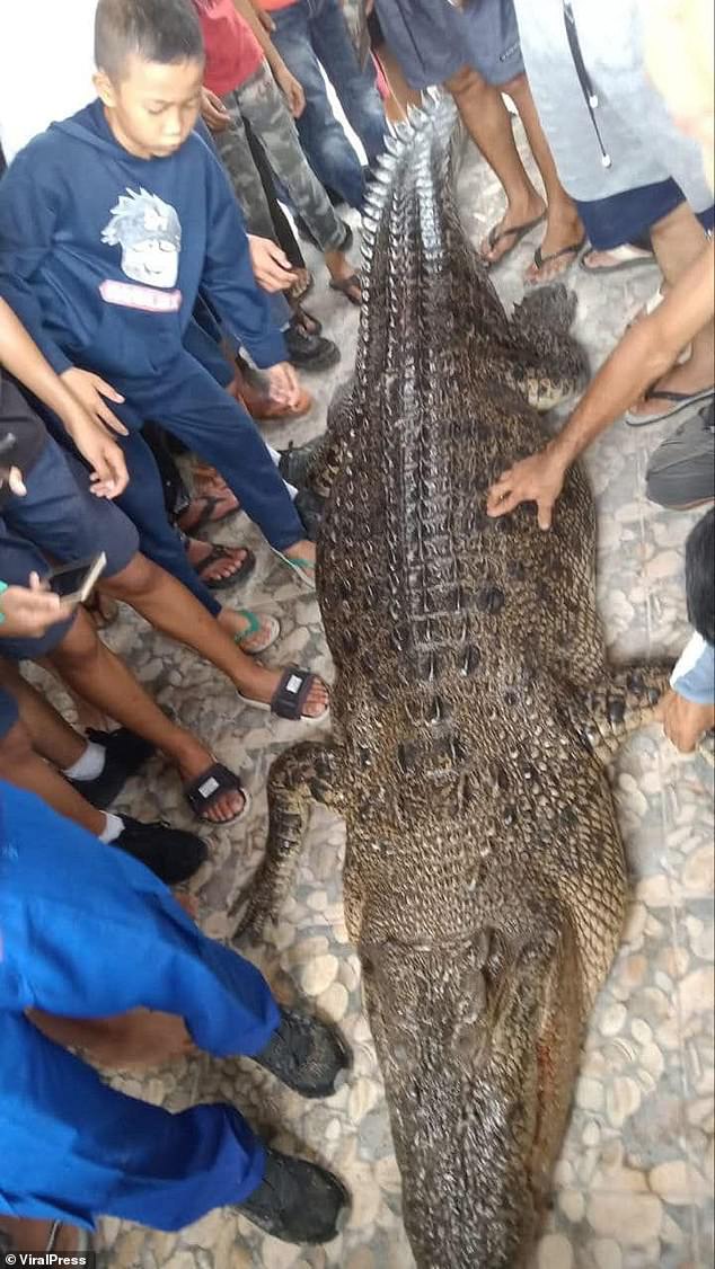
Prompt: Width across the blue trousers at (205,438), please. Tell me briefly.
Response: The blue trousers at (205,438): about 0.35 metres.

